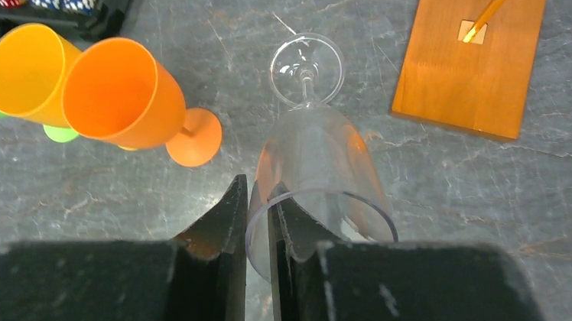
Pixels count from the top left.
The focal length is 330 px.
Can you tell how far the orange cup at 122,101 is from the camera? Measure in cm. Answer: around 30.8 centimetres
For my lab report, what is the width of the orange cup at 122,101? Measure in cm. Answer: around 7.5 centimetres
